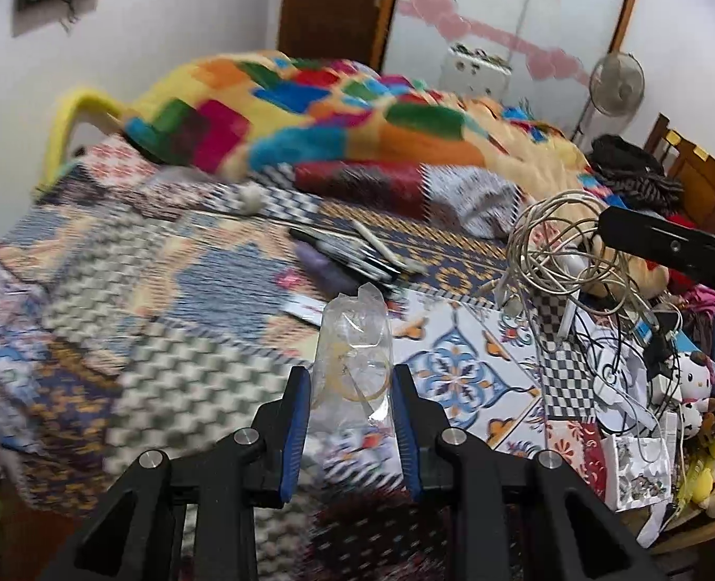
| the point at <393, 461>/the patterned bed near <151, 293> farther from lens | the patterned bed near <151, 293> |
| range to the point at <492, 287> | 36.5 centimeters |
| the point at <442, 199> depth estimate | 46.3 centimeters |
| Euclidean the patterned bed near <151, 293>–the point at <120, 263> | 7.6 centimeters |
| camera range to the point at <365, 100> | 74.6 centimeters |
